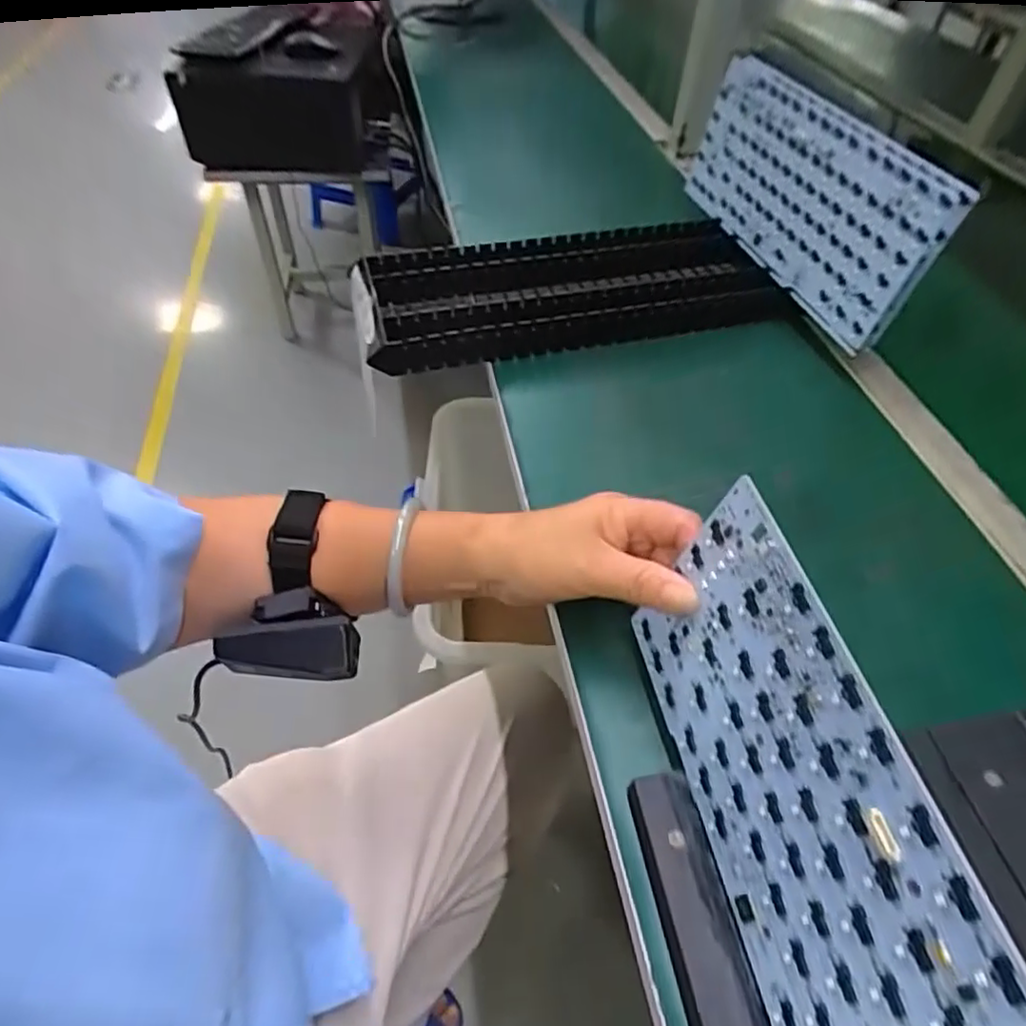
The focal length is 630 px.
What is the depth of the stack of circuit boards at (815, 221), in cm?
56.1
